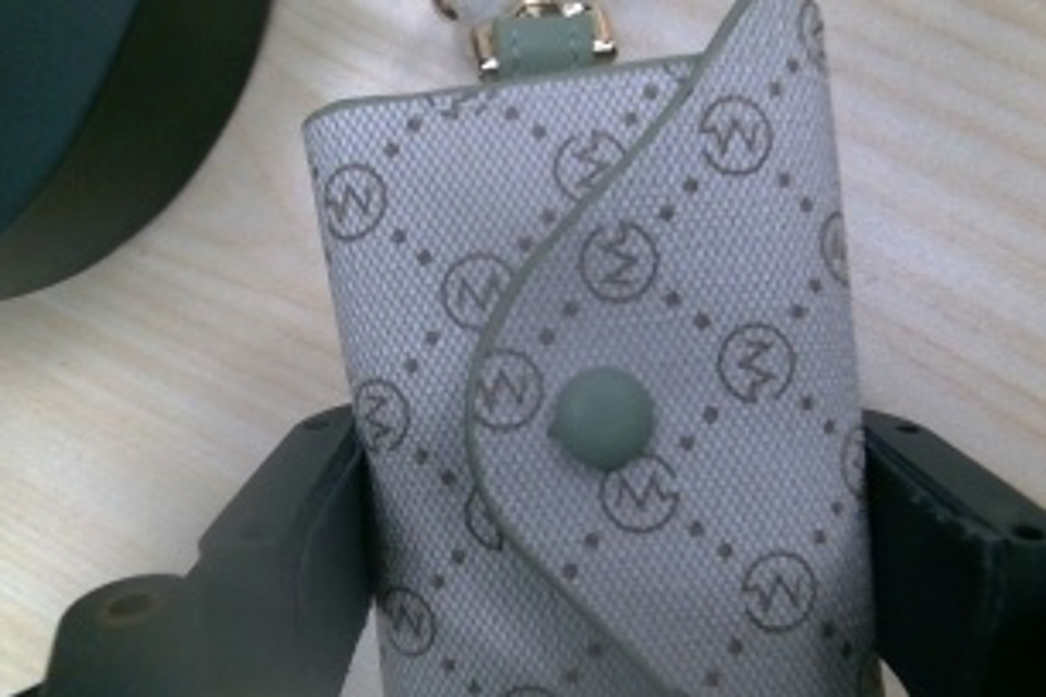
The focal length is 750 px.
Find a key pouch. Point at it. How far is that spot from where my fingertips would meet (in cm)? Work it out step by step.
Where the fingertips would meet: at (594, 452), depth: about 11.2 cm
Key pouch: at (599, 425), depth: about 7.3 cm
Ahead = object depth - fingertip depth = 7.3 - 11.2 = -3.9 cm
Right of the fingertips: about -0.3 cm
Down from the fingertips: about -0.5 cm
Total distance = sqrt(ahead^2 + right^2 + down^2) = sqrt((-3.9)^2 + (-0.3)^2 + (-0.5)^2) = 3.9 cm
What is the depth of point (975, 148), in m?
0.119
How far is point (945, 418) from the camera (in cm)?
12.7
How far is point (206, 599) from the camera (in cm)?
6.6
